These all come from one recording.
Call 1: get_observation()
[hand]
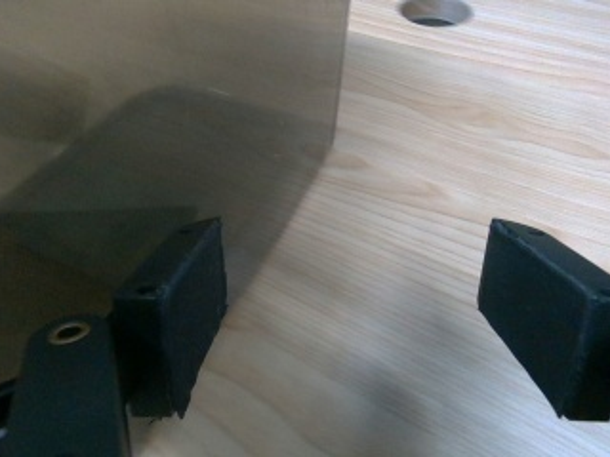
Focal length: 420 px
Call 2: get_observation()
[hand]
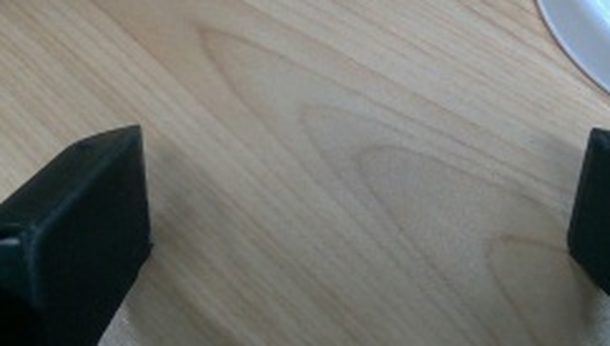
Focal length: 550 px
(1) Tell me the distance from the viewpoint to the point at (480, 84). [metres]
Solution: around 0.116 meters
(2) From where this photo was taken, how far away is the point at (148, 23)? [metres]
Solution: around 0.123 meters
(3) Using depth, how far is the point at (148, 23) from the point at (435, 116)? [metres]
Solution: around 0.068 meters
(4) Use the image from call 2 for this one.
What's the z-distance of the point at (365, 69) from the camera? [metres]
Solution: around 0.118 meters
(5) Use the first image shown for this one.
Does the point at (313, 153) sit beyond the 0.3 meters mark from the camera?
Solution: no
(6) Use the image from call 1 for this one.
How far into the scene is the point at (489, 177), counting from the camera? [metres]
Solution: around 0.184 meters
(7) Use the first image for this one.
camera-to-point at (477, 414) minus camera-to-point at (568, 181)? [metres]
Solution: around -0.057 meters
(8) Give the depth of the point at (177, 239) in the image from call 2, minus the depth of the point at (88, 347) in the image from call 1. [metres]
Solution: 0.042 meters
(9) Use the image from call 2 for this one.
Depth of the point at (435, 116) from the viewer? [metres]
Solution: around 0.113 meters
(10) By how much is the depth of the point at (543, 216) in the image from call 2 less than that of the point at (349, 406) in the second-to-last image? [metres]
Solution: 0.023 meters
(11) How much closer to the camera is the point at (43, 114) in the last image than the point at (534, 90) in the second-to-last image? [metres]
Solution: 0.109 meters
